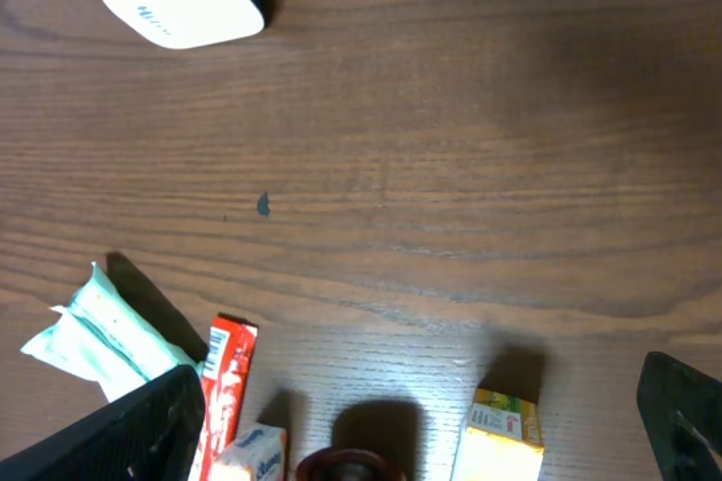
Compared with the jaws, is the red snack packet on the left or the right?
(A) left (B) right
(A)
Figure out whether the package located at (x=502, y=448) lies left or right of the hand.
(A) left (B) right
(B)
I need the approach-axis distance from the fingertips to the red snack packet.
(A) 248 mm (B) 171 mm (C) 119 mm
(B)
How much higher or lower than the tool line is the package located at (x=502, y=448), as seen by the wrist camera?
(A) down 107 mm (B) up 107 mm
(A)
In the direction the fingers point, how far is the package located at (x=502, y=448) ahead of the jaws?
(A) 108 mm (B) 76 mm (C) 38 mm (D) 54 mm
(B)
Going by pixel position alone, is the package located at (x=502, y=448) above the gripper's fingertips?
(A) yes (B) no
(B)
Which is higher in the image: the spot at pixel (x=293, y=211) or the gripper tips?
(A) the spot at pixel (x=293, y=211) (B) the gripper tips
(A)
